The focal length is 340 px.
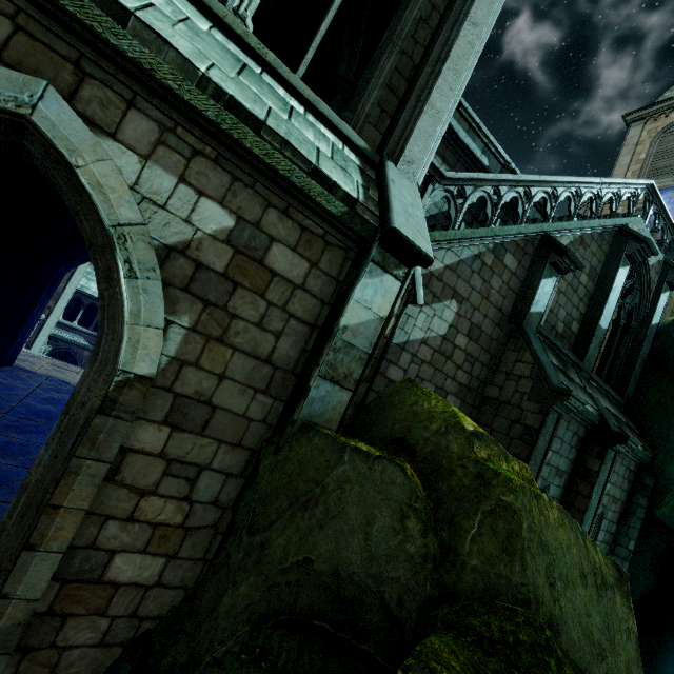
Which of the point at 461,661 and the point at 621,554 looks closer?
the point at 461,661

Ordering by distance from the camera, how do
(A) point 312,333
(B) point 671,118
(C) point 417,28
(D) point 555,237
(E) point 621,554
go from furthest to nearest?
(B) point 671,118 → (E) point 621,554 → (D) point 555,237 → (C) point 417,28 → (A) point 312,333

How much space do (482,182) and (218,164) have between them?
5.83 meters

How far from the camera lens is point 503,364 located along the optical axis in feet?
25.8

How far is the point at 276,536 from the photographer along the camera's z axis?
3.04 metres

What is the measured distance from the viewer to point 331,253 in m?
4.20

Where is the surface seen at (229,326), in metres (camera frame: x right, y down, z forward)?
(-1.19, -0.11, 3.71)

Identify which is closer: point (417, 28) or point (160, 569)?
point (160, 569)

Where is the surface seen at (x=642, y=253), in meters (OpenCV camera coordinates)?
(8.79, -2.40, 9.68)

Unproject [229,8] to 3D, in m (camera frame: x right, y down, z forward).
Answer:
(-1.25, -3.80, 3.91)

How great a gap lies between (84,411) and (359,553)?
2.83m

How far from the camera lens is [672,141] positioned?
59.1 ft

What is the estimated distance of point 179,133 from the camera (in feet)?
10.7

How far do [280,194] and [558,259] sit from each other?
7.14 m

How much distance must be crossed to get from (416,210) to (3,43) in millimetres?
4260

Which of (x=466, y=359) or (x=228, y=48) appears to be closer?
(x=228, y=48)

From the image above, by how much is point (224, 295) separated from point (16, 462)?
22.1 feet

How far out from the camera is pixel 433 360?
719 cm

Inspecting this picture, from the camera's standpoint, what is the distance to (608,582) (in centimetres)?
315

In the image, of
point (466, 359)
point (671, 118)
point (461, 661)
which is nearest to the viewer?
point (461, 661)

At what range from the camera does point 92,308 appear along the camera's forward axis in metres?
27.5

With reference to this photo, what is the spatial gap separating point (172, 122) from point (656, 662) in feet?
77.4

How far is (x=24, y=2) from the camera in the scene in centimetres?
264
